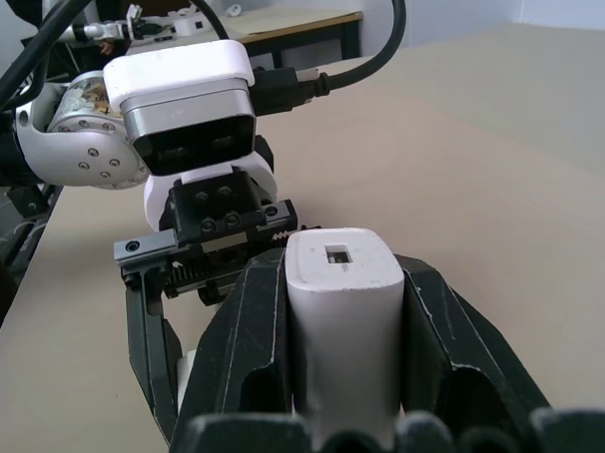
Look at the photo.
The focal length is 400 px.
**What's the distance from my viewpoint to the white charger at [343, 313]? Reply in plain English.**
The distance between the lens and the white charger at [343, 313] is 69 mm.

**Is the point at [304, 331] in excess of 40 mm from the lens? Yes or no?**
yes

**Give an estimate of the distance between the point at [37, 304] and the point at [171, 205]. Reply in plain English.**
A straight line from the point at [37, 304] to the point at [171, 205] would be 173 mm long.

